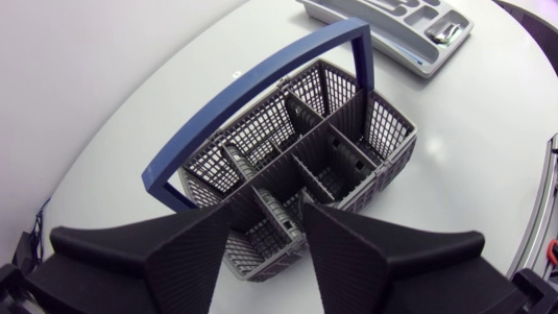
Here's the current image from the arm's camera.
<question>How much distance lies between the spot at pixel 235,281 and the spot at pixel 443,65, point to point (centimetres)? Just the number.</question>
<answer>52.1</answer>
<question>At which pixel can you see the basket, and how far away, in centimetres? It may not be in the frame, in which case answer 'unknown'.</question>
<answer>387,134, 26.1 cm</answer>
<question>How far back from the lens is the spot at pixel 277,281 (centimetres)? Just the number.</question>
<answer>28.1</answer>
